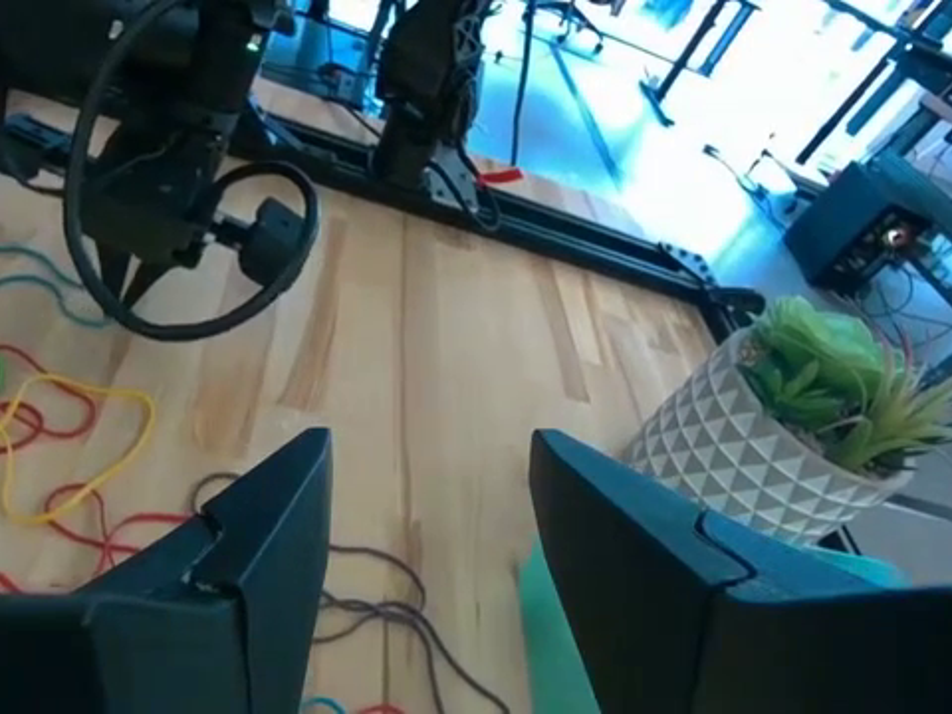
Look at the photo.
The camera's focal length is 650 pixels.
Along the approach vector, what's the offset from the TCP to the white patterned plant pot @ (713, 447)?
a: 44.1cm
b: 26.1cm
b

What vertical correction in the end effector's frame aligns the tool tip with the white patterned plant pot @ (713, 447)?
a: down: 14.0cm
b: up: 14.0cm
a

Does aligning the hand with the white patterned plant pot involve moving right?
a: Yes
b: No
a

